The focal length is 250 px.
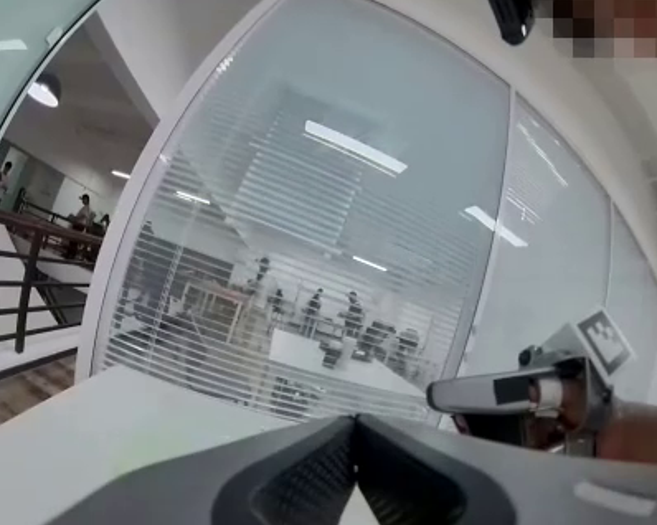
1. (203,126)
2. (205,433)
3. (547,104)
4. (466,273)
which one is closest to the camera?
(205,433)

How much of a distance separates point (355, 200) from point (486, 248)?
1.546 feet

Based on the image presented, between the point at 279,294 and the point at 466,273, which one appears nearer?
the point at 279,294

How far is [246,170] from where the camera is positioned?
0.649 metres

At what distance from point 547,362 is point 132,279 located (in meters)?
0.817

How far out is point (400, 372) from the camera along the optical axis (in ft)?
2.144

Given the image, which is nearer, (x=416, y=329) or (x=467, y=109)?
(x=416, y=329)

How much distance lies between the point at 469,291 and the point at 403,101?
672 mm

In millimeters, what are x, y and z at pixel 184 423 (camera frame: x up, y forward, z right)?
(-416, 534, -397)

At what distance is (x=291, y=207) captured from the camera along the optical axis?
0.661m

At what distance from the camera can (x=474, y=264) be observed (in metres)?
0.734

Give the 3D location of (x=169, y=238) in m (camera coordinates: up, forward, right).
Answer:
(0.070, 0.595, -0.411)

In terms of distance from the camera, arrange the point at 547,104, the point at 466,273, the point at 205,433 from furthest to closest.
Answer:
the point at 547,104
the point at 466,273
the point at 205,433

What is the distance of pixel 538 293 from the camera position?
0.785 m

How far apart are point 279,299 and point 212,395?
1.022 ft

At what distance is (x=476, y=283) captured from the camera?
2.387 ft

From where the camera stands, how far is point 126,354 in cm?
53.3

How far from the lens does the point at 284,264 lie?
643 mm

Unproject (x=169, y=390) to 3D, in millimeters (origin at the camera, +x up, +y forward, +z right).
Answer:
(-317, 535, -420)

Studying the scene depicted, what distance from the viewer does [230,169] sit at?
0.641 m

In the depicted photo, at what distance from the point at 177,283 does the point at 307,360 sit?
0.394 m

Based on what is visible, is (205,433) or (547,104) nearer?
(205,433)

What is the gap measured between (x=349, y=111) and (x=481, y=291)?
70.9 centimetres
